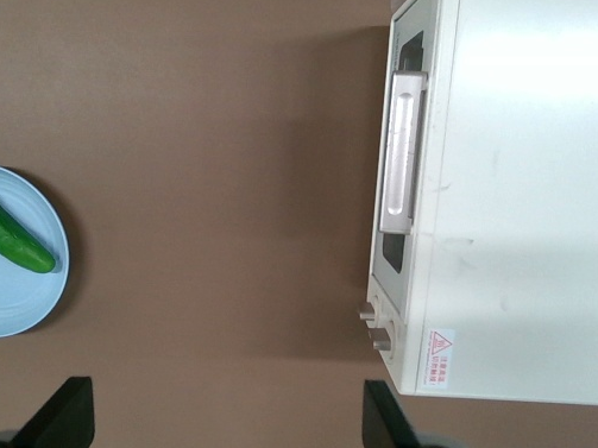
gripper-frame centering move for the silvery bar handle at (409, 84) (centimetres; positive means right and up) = (12.4, 13.6)
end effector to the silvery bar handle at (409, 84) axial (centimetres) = 23.3
